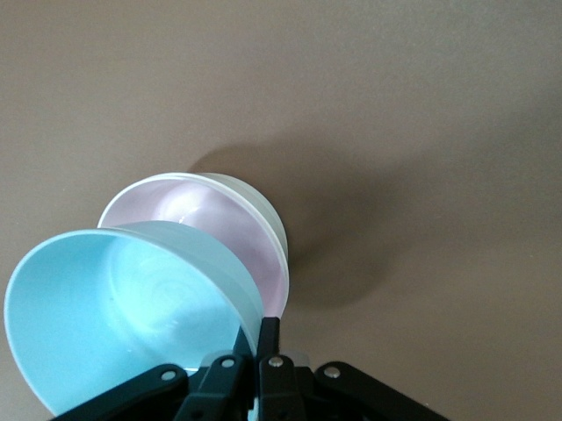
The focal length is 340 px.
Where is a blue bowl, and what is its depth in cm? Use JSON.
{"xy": [124, 307], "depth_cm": 18.2}
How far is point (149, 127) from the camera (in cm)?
22.5
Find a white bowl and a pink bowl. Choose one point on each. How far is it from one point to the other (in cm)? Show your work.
White bowl: pixel (270, 220), depth: about 20.2 cm
Pink bowl: pixel (198, 211), depth: about 21.9 cm
Gap in the image plane: about 4.8 cm
Depth gap = 21.9 - 20.2 = 1.7 cm
Straight-line distance = sqrt(gap in the image plane^2 + depth gap^2) = sqrt(4.8^2 + 1.7^2) = 5.1 cm
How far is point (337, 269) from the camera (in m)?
0.226
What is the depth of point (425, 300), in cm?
21.7
